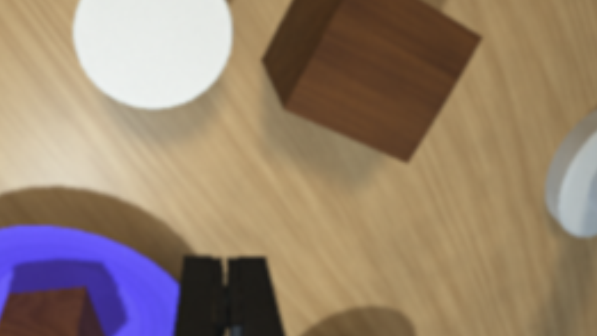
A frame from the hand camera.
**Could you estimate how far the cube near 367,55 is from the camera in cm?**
Approximately 20.9cm.

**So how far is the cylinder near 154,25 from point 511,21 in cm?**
Approximately 19.6cm.

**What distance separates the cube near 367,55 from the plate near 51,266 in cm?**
Approximately 21.5cm.

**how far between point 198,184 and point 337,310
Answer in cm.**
Approximately 13.4cm.

